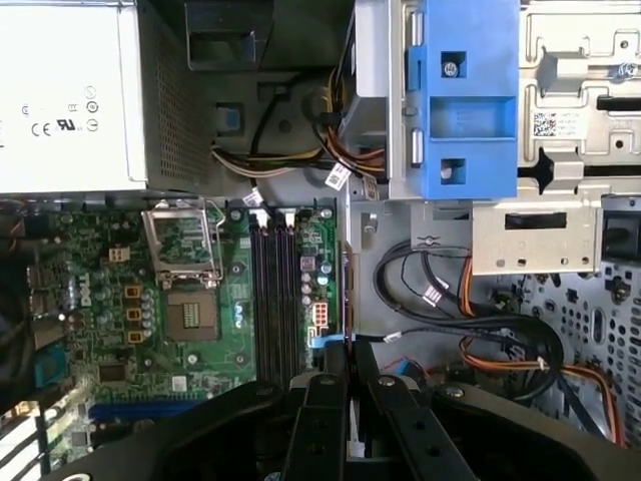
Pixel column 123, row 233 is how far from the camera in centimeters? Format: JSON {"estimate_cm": 31.2}
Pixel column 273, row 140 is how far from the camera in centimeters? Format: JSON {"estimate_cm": 31.9}
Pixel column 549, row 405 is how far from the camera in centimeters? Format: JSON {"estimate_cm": 28.3}
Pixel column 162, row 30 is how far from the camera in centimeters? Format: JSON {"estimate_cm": 19.0}
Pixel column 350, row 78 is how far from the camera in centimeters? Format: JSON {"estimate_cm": 19.7}
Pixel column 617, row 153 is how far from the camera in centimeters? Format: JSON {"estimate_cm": 17.7}
